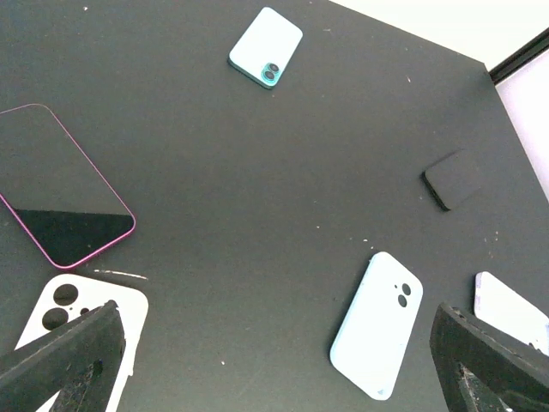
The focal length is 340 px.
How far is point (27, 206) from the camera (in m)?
0.269
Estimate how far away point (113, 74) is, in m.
0.350
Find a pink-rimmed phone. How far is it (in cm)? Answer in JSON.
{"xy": [64, 197], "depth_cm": 28.3}
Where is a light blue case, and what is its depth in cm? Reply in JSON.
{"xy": [377, 326], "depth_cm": 36.9}
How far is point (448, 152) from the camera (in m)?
0.573
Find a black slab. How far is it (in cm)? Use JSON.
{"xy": [455, 178], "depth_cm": 54.3}
